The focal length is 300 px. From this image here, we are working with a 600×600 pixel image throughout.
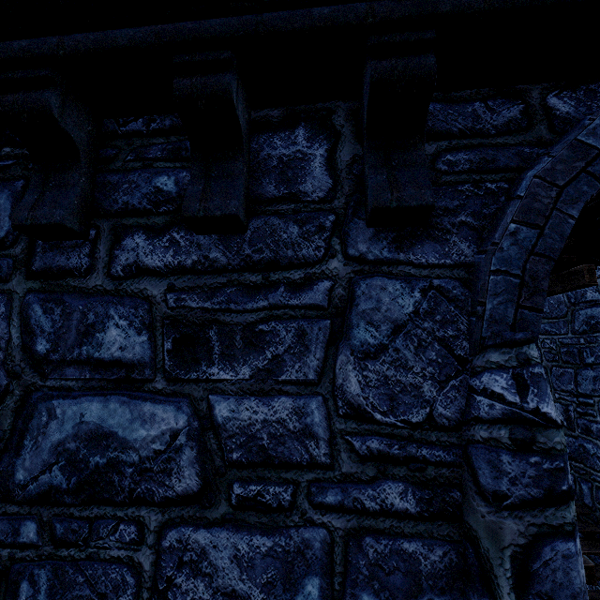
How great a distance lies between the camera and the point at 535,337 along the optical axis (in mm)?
1473

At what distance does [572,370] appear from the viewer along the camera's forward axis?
22.1 feet

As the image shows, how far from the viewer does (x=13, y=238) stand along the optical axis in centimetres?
190

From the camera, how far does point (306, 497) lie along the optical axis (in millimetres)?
1493

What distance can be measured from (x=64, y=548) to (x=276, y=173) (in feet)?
7.65

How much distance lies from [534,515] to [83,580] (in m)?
2.14

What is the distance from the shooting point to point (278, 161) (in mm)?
1818

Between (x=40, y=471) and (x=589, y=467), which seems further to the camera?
(x=589, y=467)

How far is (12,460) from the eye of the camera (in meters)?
1.66

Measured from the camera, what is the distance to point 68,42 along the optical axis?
5.18ft

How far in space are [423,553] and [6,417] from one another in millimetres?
2329

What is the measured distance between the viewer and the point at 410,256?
1647 millimetres

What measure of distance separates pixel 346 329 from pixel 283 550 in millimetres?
1123

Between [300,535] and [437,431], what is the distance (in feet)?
2.77

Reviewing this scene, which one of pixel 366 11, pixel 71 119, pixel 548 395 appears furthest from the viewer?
pixel 71 119

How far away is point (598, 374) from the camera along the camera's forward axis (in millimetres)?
6094

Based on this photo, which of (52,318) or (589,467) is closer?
(52,318)

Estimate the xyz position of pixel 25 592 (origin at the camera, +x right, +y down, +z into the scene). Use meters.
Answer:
(-1.41, 1.50, 1.54)

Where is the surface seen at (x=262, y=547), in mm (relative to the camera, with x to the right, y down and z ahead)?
(-182, 1217, 1473)

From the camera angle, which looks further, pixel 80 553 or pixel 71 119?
pixel 71 119

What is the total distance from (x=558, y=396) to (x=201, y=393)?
8.90 m

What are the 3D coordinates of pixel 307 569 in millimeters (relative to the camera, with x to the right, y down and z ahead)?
(34, 1293, 1439)

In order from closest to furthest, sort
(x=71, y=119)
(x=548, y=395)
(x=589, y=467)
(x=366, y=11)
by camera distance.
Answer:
(x=548, y=395), (x=366, y=11), (x=71, y=119), (x=589, y=467)
